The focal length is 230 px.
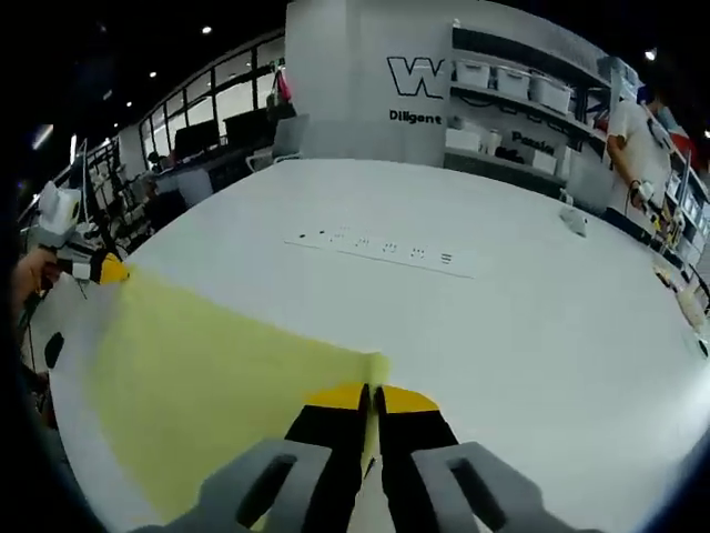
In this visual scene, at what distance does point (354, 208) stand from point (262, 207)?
0.722 feet

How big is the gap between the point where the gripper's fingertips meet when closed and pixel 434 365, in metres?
0.089

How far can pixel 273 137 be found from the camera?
2.083 meters

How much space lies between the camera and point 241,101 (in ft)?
7.980

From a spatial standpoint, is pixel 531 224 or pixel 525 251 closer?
pixel 525 251

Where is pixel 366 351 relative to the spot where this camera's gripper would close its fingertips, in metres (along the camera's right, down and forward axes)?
(-0.013, 0.013, 0.083)

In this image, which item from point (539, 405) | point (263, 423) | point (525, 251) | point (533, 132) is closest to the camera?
point (263, 423)

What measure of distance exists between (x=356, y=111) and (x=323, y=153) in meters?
0.596

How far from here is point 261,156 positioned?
182.1 centimetres

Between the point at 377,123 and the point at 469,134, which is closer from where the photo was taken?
the point at 469,134

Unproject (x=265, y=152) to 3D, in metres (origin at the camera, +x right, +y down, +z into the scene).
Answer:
(-0.991, -1.210, 1.866)

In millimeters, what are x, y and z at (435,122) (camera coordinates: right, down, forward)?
(666, -1547, 1889)

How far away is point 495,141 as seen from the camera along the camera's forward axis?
1410 millimetres

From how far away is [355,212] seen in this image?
1.447ft

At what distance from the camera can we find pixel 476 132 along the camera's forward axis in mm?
1442

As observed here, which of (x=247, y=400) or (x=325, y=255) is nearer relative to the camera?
(x=247, y=400)

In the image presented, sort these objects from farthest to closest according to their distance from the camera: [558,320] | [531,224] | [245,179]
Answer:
1. [245,179]
2. [531,224]
3. [558,320]

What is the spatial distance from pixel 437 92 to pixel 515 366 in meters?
2.480

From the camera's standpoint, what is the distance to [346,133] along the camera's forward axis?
2.118 m

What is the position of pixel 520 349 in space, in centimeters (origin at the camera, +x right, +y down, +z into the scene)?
(16.3, 7.6, 20.4)

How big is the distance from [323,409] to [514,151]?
2104mm

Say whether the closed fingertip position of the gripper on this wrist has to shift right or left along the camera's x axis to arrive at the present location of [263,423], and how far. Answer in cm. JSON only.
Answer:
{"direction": "left", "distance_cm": 8.6}

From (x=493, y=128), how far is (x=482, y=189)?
73.58 inches

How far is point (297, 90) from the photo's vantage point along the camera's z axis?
1752mm

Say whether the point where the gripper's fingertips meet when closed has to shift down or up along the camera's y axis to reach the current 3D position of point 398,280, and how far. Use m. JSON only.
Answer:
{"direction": "up", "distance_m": 0.053}

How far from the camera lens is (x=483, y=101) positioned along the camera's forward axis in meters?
1.584

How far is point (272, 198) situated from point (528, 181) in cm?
222.9
